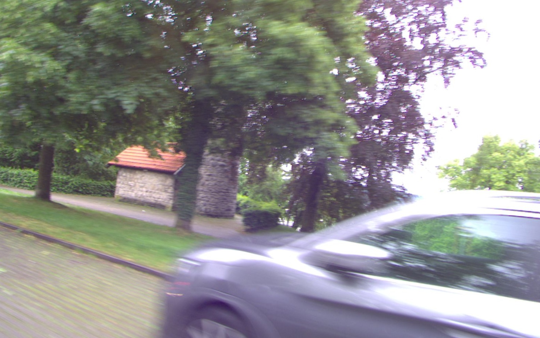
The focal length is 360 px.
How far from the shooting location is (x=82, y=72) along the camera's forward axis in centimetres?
765

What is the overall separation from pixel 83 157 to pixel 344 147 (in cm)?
2199

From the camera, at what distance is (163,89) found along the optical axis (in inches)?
311

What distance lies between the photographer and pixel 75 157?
28.8 m

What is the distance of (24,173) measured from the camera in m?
25.9

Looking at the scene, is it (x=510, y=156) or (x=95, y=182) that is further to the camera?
(x=510, y=156)

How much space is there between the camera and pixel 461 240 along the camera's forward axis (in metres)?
1.90

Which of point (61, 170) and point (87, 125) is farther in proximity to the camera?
point (61, 170)

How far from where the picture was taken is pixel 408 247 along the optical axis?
1957 mm

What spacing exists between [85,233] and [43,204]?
22.1 feet

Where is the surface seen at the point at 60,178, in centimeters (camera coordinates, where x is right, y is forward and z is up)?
(-1486, 2578, -68)

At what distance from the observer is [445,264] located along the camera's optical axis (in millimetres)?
2875

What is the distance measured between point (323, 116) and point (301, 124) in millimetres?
594

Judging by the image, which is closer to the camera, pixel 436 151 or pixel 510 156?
pixel 436 151

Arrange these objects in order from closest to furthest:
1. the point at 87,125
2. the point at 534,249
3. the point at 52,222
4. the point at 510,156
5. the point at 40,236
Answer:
the point at 534,249, the point at 40,236, the point at 52,222, the point at 87,125, the point at 510,156

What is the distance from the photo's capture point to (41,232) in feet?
23.3

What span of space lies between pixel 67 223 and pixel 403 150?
13.4 meters

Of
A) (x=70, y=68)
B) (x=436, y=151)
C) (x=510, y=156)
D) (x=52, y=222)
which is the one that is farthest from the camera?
(x=510, y=156)

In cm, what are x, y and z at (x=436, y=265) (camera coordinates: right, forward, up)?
(139, 298, -77)

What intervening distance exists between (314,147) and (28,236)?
7081 millimetres

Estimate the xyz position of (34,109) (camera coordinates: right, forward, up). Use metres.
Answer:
(-4.62, 7.19, 1.11)

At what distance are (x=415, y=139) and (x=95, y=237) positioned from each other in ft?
58.2

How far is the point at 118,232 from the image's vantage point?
8.04 meters
